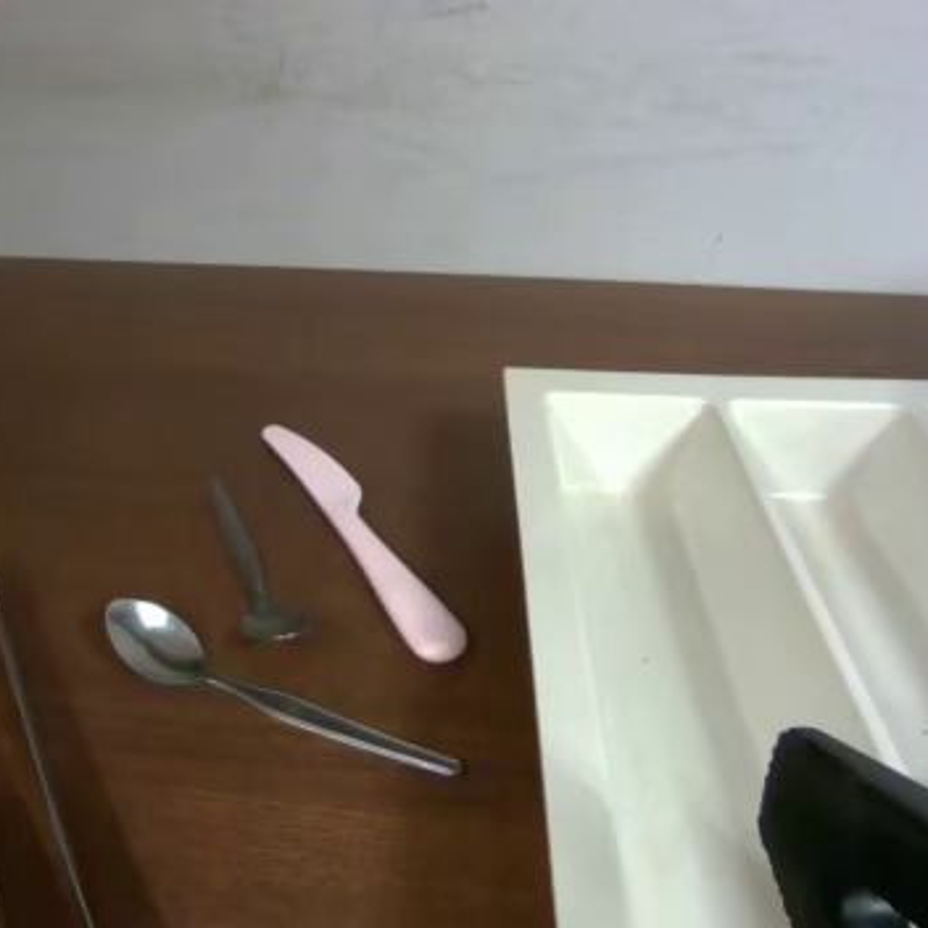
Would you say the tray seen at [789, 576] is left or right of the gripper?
Right
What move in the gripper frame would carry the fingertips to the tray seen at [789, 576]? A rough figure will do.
14 centimeters right / 9 centimeters down / 18 centimeters forward
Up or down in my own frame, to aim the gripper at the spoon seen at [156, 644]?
Down
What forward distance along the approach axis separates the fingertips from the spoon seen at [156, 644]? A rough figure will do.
19 centimeters
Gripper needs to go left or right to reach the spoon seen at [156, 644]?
Left
